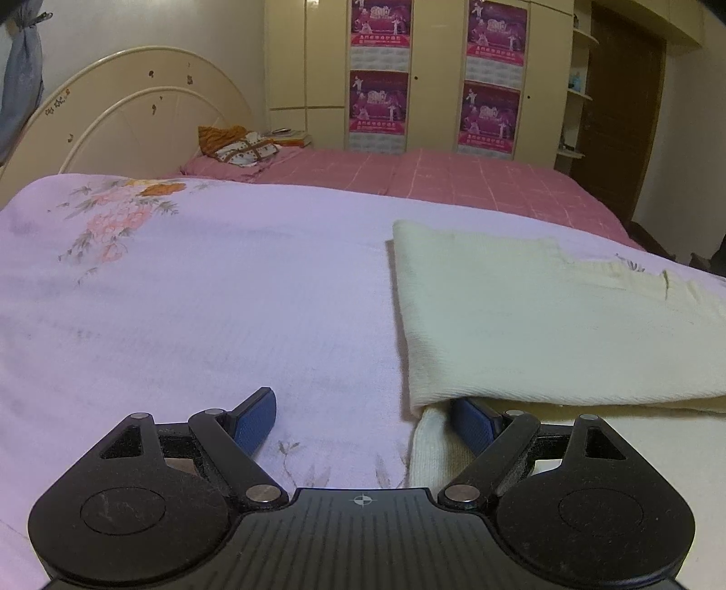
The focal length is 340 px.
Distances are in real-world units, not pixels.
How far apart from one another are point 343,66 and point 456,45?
29.37 inches

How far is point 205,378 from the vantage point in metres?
0.15

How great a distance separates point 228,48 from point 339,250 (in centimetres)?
195.4

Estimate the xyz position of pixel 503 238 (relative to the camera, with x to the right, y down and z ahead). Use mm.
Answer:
(116, -63, 259)

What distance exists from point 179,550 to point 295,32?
2.51 m

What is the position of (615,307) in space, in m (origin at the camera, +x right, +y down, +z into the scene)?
(0.186, -0.005, 0.201)

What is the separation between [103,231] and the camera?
0.819 feet

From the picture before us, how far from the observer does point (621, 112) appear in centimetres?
183.7

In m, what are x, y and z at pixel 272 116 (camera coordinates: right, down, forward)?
(-0.638, -1.390, 2.050)

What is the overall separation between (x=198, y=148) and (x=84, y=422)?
5.386 ft

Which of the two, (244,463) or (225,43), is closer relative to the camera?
(244,463)

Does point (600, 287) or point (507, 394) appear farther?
point (600, 287)

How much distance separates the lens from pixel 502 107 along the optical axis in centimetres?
179.1

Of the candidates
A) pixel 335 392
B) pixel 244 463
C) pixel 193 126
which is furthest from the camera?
pixel 193 126

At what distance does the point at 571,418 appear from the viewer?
132 mm

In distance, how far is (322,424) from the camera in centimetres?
13.8

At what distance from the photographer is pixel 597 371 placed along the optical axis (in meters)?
0.15

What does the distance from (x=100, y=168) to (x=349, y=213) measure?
111.3 centimetres

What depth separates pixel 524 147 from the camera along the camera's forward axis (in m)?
1.93

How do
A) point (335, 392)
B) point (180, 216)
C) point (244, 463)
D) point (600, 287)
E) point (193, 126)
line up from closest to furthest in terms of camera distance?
point (244, 463) → point (335, 392) → point (600, 287) → point (180, 216) → point (193, 126)

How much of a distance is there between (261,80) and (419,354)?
94.01 inches

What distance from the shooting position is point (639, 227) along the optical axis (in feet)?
7.91

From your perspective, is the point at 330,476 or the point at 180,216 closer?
the point at 330,476
